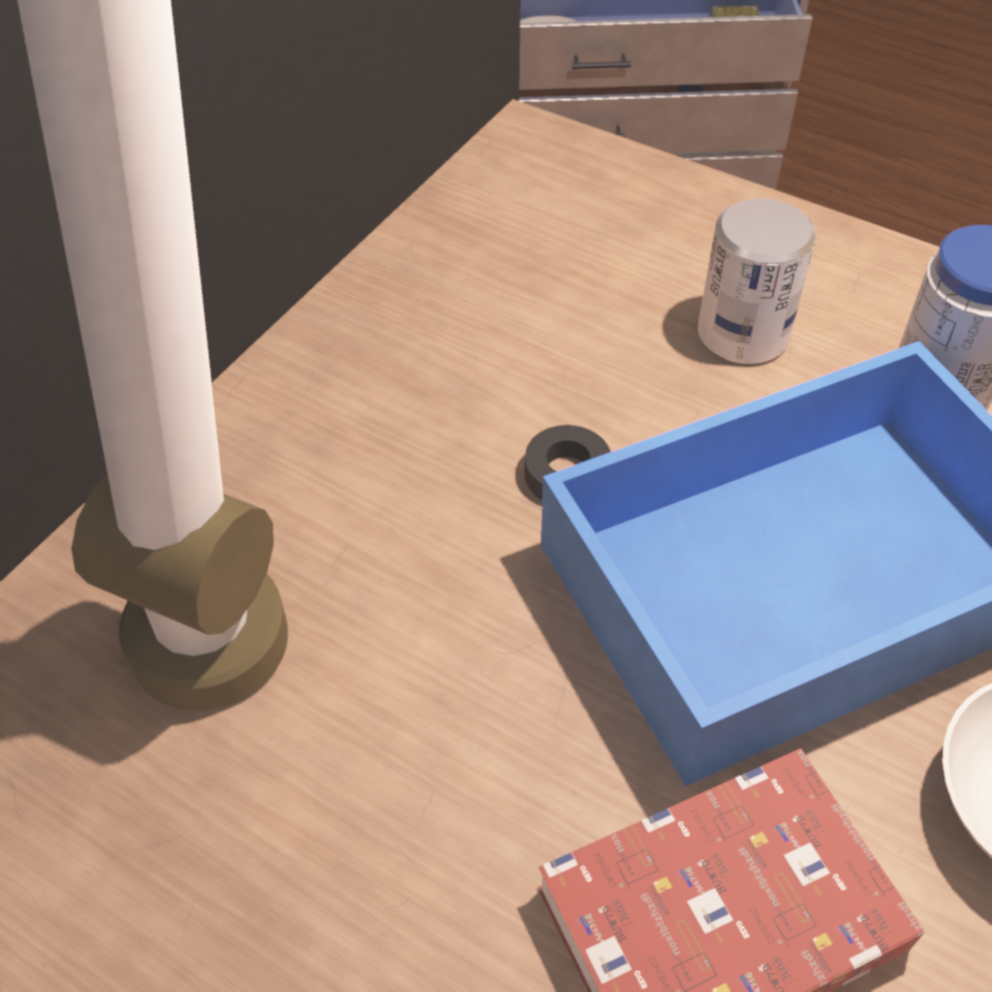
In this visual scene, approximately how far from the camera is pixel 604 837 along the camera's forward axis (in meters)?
0.667

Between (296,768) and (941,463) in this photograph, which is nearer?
(296,768)

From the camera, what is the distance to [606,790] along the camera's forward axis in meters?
0.718

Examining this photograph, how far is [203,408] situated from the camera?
0.619m

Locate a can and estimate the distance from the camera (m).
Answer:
(755, 280), 0.874 m

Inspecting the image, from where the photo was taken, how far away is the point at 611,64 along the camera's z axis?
2.144 meters

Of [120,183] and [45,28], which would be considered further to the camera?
[120,183]

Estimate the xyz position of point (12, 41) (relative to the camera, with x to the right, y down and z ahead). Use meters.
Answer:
(-0.261, -0.246, 0.642)

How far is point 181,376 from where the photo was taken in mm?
592

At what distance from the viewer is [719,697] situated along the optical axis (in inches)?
29.69

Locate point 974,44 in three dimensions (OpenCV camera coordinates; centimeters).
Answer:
(115.3, -108.9, 286.6)

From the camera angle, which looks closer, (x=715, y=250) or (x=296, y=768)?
(x=296, y=768)

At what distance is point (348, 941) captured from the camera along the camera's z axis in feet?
2.173

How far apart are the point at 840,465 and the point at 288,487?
40.5 cm

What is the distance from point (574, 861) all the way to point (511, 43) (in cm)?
78.6

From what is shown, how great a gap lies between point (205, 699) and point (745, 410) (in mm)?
403

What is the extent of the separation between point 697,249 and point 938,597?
0.385 m

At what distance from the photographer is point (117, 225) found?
20.74 inches
